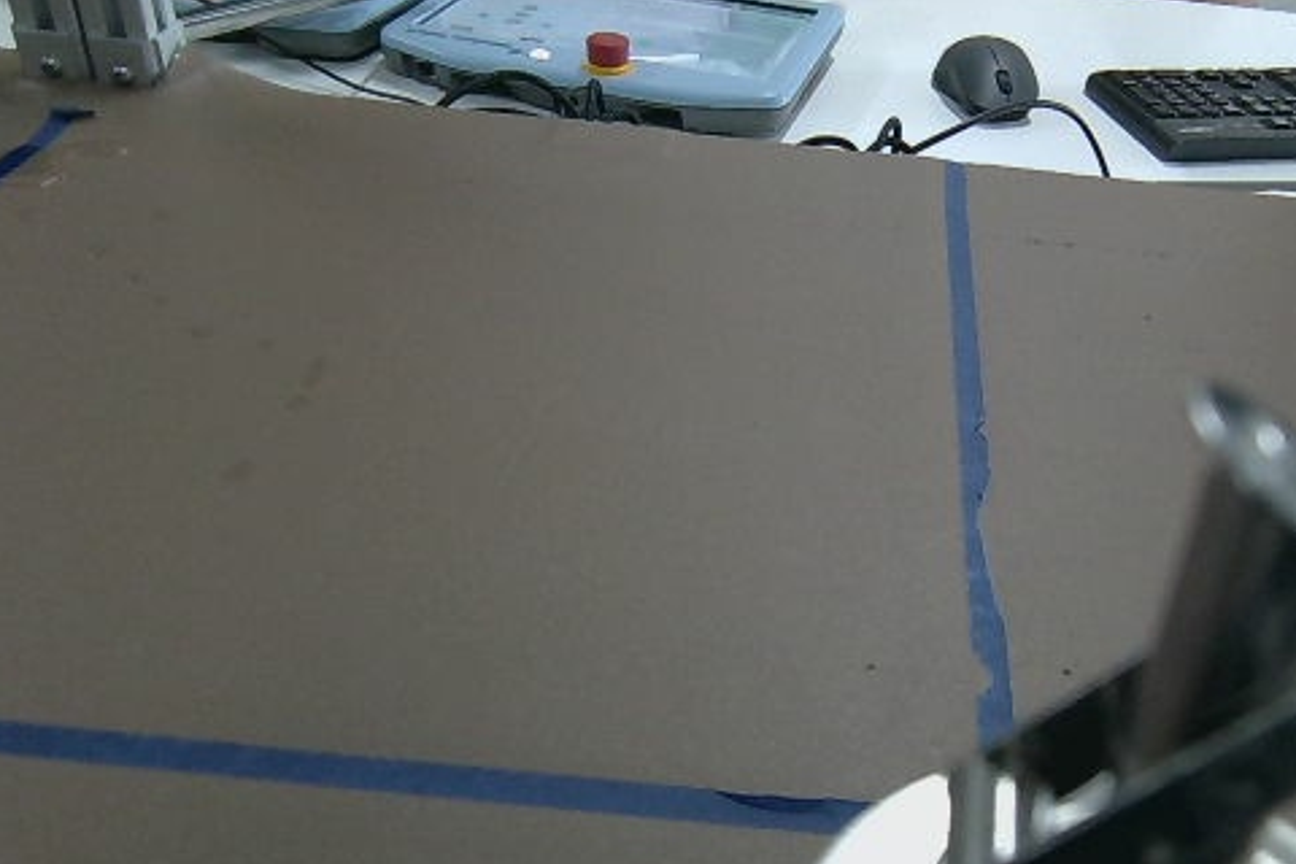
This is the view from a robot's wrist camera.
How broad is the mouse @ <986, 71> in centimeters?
Around 7.2 centimetres.
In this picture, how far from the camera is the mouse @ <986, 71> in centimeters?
Around 93.4 centimetres.
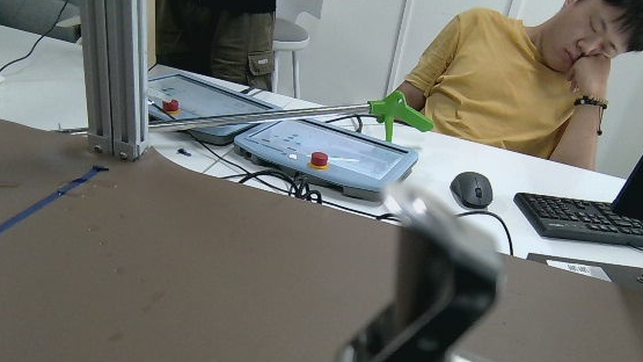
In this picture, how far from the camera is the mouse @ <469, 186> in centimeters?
Around 97.7 centimetres.
